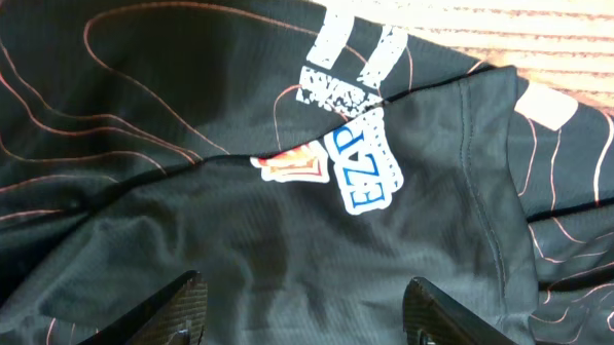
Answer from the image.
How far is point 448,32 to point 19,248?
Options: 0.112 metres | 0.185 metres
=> 0.185 metres
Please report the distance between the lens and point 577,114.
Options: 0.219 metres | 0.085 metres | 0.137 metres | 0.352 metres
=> 0.137 metres
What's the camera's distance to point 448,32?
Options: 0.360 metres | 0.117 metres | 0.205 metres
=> 0.117 metres
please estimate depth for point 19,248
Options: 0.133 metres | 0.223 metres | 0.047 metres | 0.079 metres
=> 0.133 metres
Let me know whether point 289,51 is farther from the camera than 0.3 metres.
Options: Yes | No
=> No
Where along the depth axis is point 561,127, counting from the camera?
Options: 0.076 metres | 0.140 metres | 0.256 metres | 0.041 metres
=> 0.140 metres
